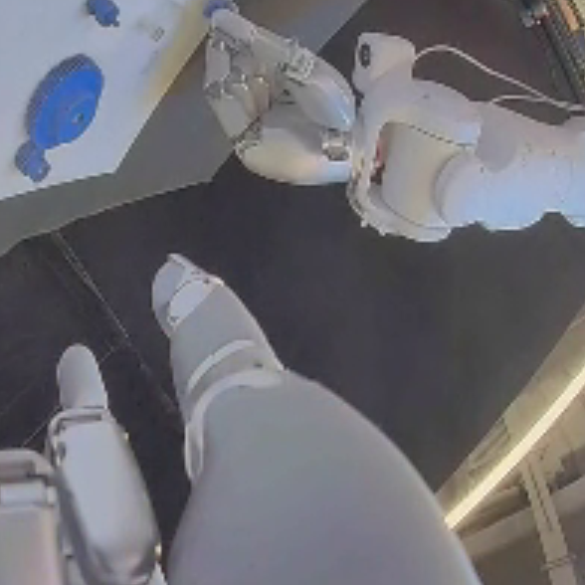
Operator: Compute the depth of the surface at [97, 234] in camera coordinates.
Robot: It's roughly 0.991 m from the lens.
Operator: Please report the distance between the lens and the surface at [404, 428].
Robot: I'd say 1.212 m.
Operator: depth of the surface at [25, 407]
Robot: The camera is 0.698 m from the surface at [25, 407].
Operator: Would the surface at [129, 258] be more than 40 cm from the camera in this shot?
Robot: Yes.
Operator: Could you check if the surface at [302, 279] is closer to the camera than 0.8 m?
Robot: No.
